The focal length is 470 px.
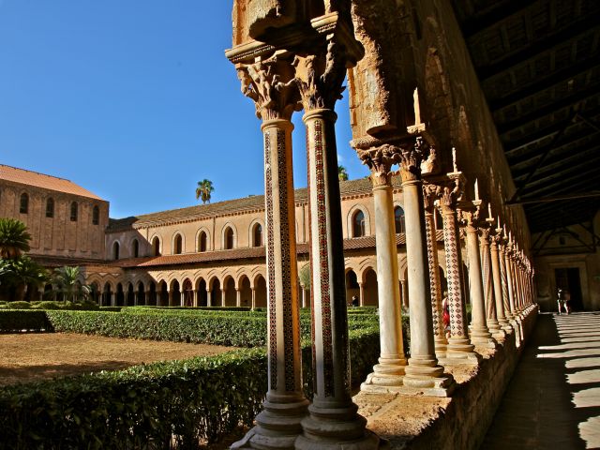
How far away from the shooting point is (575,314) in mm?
27312

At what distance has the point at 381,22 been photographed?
5.08m

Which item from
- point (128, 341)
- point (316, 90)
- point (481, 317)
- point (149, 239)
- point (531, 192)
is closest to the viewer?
point (316, 90)

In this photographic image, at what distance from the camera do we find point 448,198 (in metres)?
7.15

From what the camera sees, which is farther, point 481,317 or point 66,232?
point 66,232

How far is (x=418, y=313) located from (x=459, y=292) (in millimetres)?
2494

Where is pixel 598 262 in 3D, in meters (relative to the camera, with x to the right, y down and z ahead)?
(19.70, 2.44, 30.95)

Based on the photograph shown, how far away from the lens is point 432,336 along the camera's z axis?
16.4 ft

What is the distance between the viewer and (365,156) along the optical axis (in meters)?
5.41

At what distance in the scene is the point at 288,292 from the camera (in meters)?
3.21

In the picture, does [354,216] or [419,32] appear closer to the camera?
[419,32]

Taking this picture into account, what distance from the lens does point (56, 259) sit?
4275cm

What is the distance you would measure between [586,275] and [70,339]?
31184mm

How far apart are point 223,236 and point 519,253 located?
23.6 meters

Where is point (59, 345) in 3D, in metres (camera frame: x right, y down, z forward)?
(-8.79, 4.41, 17.16)

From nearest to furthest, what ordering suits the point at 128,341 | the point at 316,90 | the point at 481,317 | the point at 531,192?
the point at 316,90 → the point at 481,317 → the point at 128,341 → the point at 531,192

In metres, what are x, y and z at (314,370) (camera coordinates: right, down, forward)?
(0.09, 0.94, 3.03)

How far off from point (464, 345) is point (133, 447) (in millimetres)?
4249

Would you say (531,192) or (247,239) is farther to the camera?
(247,239)

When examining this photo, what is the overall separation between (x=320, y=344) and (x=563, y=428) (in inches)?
161

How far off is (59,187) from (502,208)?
145 ft

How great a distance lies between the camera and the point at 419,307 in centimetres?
503

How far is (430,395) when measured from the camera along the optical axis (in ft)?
14.1
